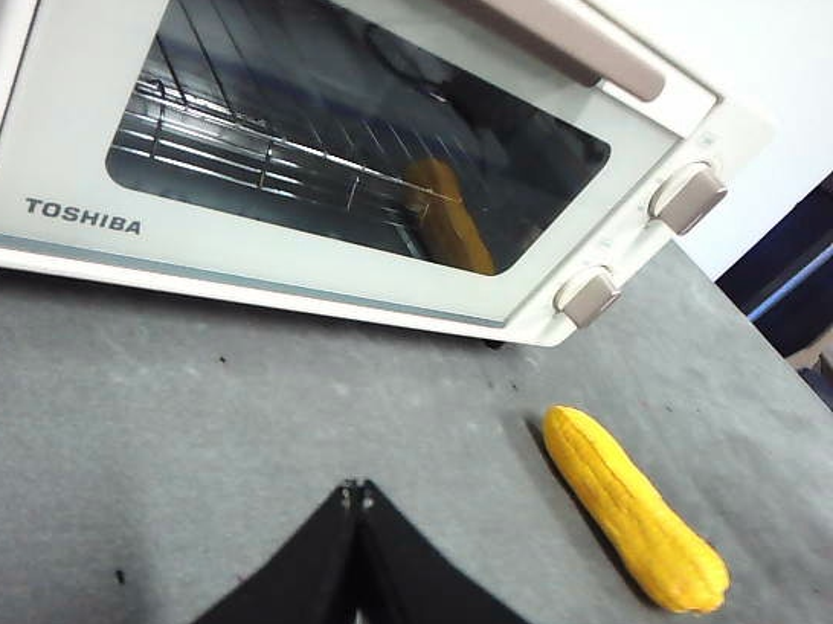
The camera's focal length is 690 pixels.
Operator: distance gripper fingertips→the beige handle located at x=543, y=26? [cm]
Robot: 18.7 cm
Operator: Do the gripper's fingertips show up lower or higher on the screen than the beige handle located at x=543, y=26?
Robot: lower
